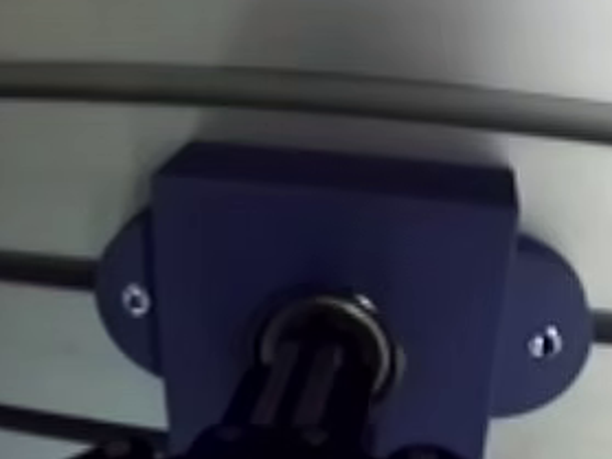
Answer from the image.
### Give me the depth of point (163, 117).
Point (163, 117) sits 0.193 metres from the camera.

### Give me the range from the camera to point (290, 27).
Relative to the camera, point (290, 27) sits at a depth of 0.178 metres.

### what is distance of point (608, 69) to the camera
Along the camera's viewing axis, point (608, 69) is 0.168 metres out.

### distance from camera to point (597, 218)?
From where the picture was taken, point (597, 218) is about 0.182 metres away.

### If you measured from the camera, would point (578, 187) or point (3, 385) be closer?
Of the two, point (578, 187) and point (3, 385), the one nearest the camera is point (578, 187).

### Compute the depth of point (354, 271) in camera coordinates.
Point (354, 271) lies at roughly 0.173 metres from the camera.

